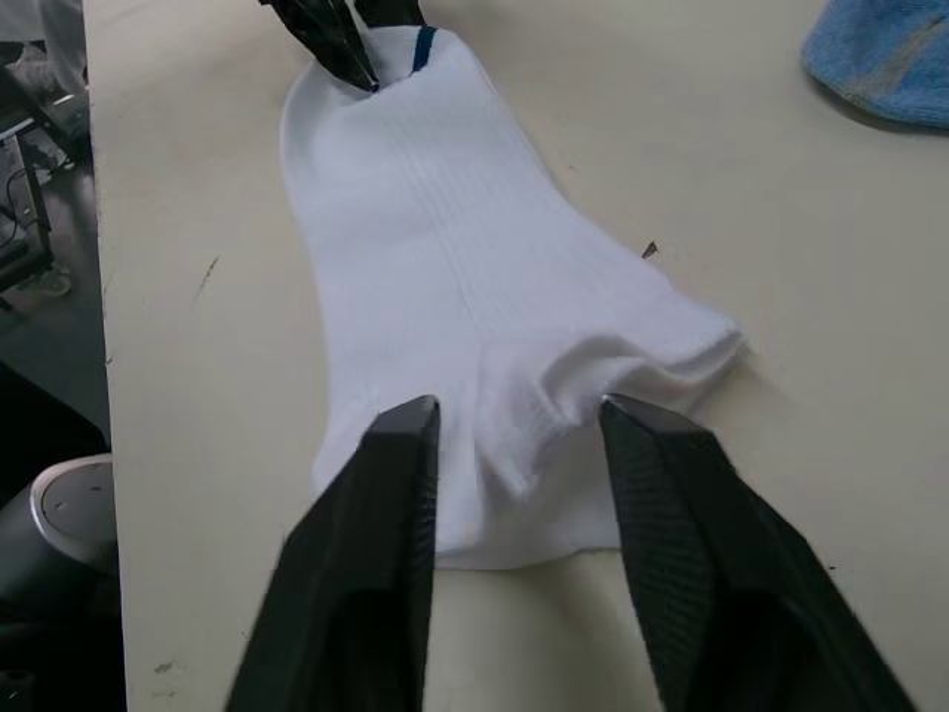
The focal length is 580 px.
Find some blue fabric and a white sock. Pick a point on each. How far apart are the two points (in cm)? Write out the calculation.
Blue fabric: pixel (878, 52), depth ~ 17.0 cm
White sock: pixel (472, 292), depth ~ 15.9 cm
Difference across the image ~ 14.2 cm
Depth difference = 17.0 - 15.9 = 1.1 cm
Total distance = sqrt(difference across the image**2 + depth difference**2) = sqrt(14.2**2 + 1.1**2) = 14.2 cm
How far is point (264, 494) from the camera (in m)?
0.149
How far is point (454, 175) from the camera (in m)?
0.191
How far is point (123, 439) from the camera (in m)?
0.174
